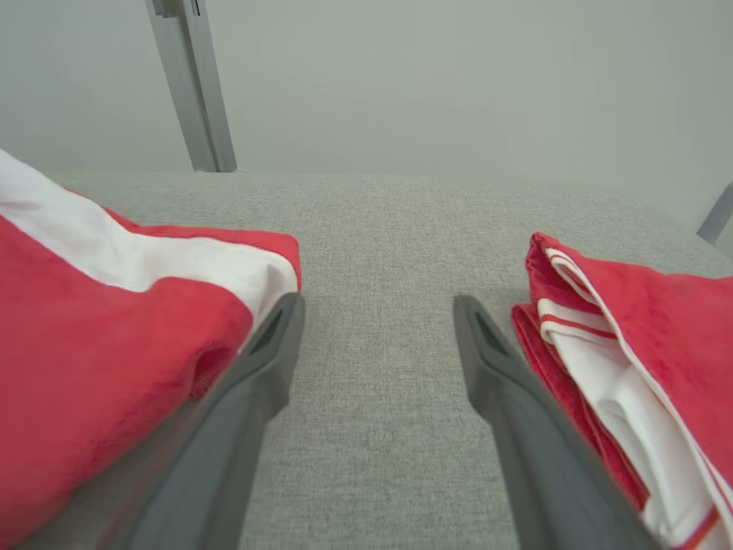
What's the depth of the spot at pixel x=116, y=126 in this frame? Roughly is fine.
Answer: 60 centimeters or so.
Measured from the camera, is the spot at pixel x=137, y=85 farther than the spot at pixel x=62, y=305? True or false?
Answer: true
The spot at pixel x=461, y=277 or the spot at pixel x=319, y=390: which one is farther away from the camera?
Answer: The spot at pixel x=461, y=277, by depth.
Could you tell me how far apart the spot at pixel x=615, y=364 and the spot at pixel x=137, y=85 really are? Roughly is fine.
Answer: Somewhere around 69 centimeters.
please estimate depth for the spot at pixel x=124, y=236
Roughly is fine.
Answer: Around 18 centimeters.
